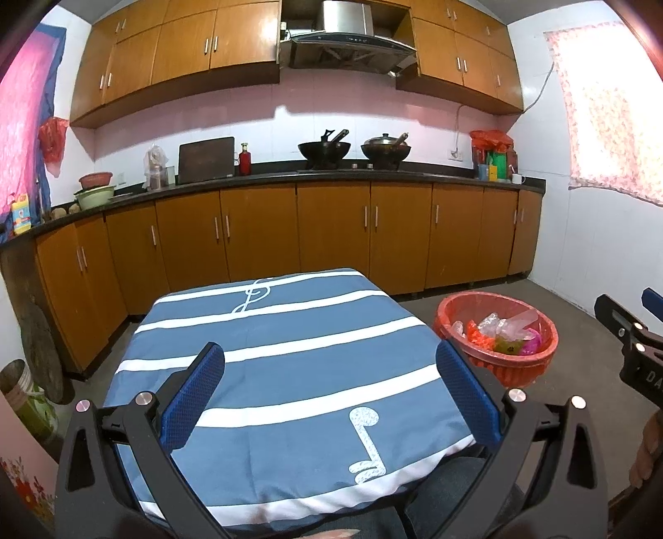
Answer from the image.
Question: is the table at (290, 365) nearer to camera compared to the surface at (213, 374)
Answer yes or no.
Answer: no

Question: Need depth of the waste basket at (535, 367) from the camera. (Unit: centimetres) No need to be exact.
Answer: 30 centimetres

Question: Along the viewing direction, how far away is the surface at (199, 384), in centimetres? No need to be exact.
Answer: 9 centimetres

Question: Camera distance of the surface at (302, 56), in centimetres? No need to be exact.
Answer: 118 centimetres

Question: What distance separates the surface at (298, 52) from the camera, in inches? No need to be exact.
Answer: 44 inches

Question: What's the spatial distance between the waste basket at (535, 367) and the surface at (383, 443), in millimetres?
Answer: 299 millimetres

